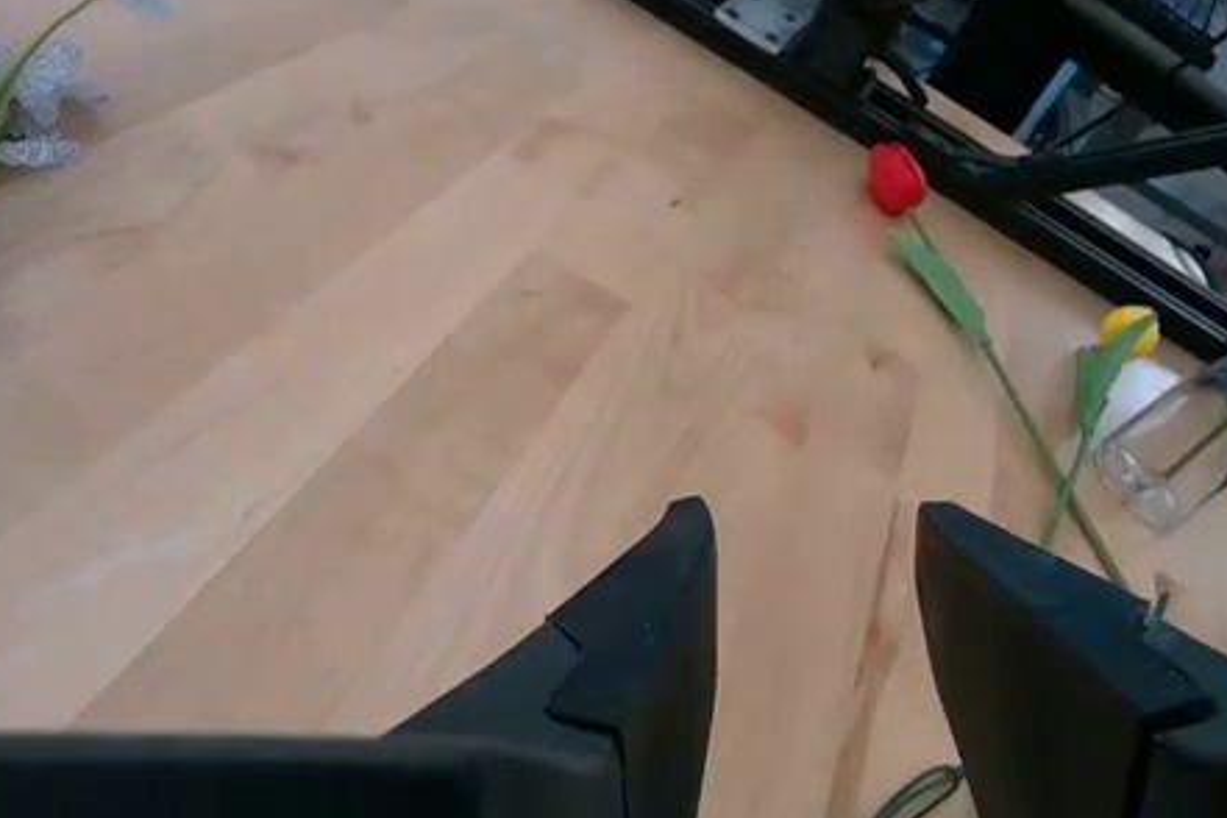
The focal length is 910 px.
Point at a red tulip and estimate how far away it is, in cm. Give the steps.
Position in the image: (897, 176)
Edges: (897, 143), (897, 215)
Span in the image = 215 - 143 = 72 px
Real span ≈ 4.6 cm
Depth = focal length × real span / span in the image = 910 × 4.6 / 72 = 58.1 cm
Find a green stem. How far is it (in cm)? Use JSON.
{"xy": [1028, 418], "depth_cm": 46.7}
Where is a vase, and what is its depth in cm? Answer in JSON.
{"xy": [1217, 427], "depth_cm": 45.6}
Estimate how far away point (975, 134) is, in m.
0.704
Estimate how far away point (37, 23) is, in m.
0.344
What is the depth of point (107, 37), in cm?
35.7
